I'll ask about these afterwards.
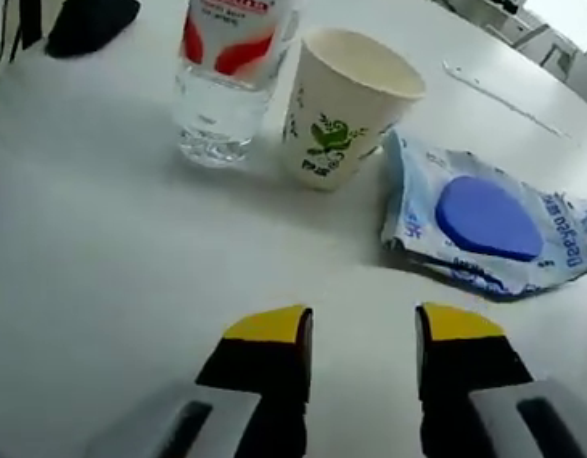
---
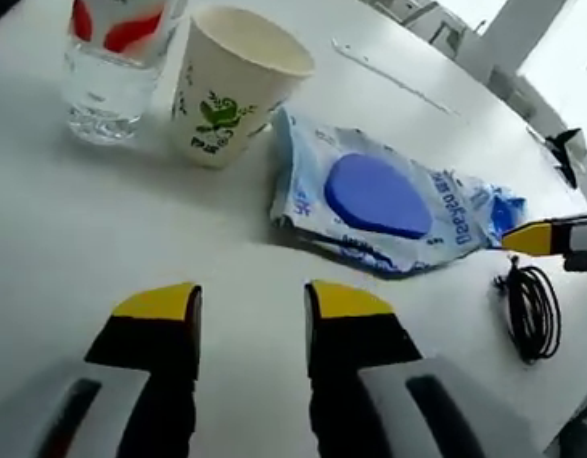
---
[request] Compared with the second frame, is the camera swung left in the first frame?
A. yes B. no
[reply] A. yes
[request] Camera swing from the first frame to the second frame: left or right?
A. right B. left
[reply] A. right
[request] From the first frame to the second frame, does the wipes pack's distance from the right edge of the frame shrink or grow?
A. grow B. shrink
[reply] A. grow
